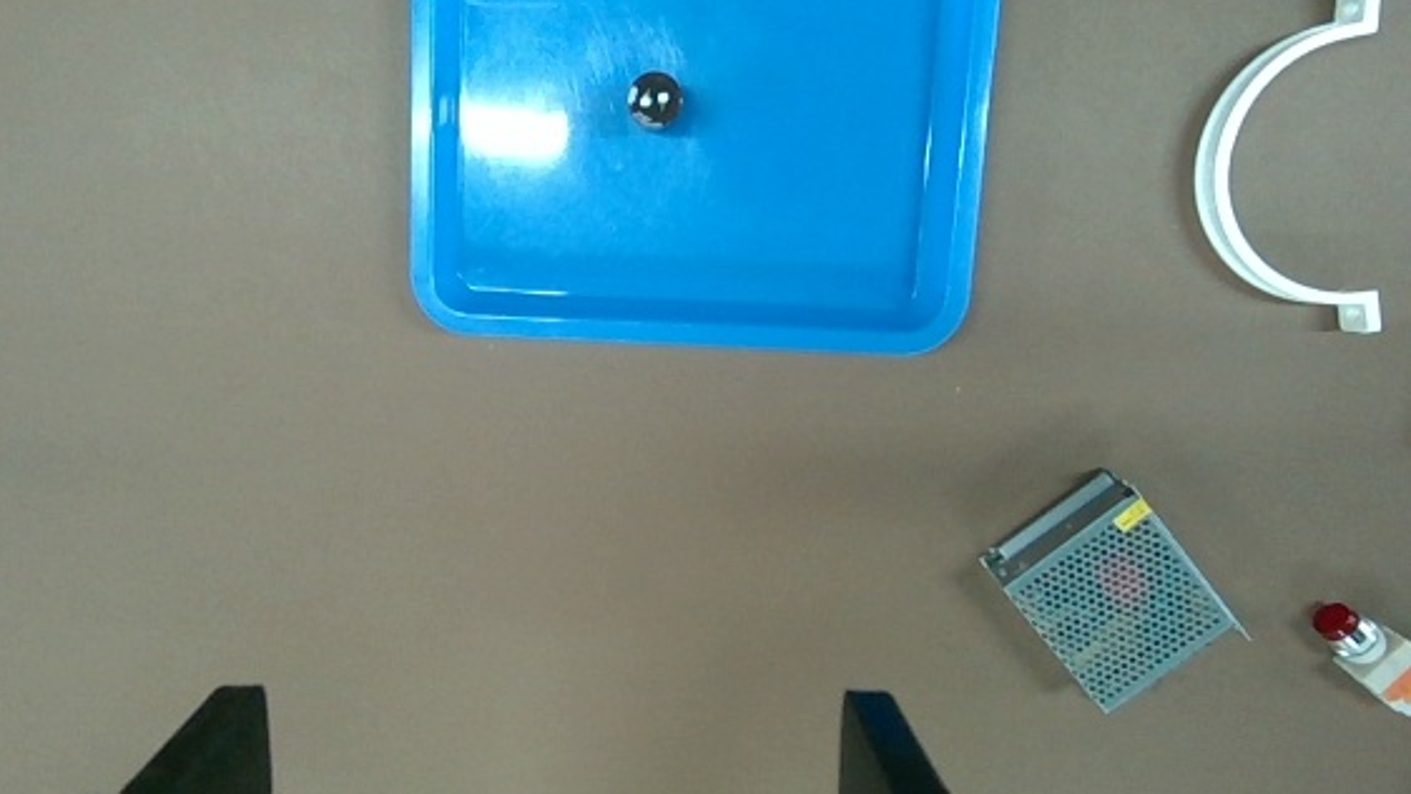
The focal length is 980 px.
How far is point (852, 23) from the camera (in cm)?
57.4
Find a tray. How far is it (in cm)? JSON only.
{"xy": [809, 217], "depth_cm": 59.6}
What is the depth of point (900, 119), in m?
0.583
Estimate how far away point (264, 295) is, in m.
0.620
